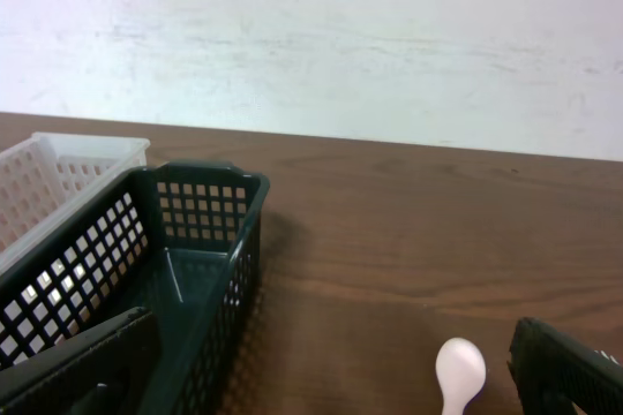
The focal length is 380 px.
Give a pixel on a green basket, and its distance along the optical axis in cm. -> column 140, row 287, 31.7 cm
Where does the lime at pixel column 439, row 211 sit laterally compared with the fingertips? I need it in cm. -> Lime not visible
